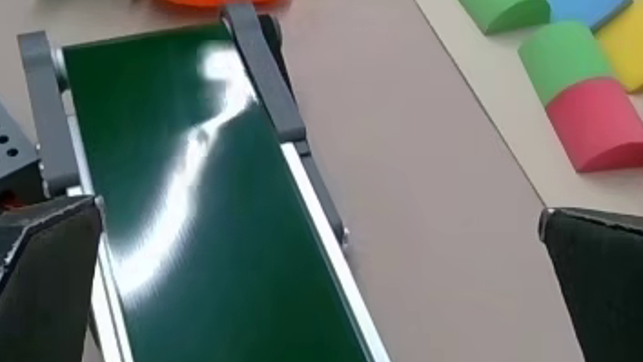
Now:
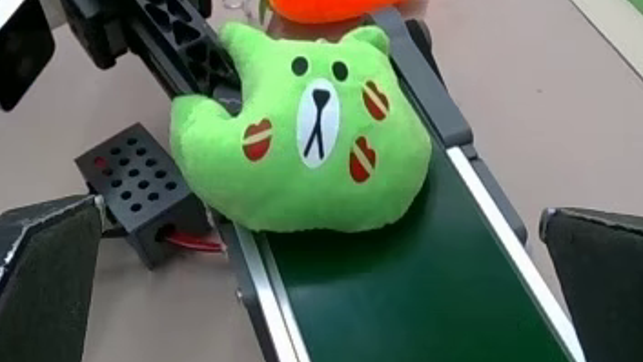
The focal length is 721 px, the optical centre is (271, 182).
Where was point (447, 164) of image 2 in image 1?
[278, 159]
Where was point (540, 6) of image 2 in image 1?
[392, 13]
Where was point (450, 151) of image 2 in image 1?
[284, 147]
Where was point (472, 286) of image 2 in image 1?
[289, 278]
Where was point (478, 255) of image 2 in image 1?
[298, 249]
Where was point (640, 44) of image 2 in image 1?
[475, 60]
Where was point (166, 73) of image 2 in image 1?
moved
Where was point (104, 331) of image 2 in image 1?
out of view
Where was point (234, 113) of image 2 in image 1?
moved
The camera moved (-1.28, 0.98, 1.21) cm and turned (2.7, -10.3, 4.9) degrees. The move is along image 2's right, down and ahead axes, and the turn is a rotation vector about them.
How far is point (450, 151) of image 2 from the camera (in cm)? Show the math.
Same point in image 1: (284, 147)
Lens distortion: small
Corrected for the turn = (284, 147) rotated by (-2.7, 10.3, -4.9) degrees = (414, 174)
Disparity in x = 414 - 450 = -36 px
Pixels from centre = 414 - 271 = 143 px
Depth = (focal length * move right - pixels from centre * move ahead) / disparity = (721 * (-1.28) - 143 * 1.21) / (-36) = (-922.88 - 173.03) / (-36) = -1095.91 / (-36) = 30.4 cm
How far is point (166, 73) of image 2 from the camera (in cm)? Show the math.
Same point in image 1: it moved, so can't triangulate
Depth ~ 28.8 cm
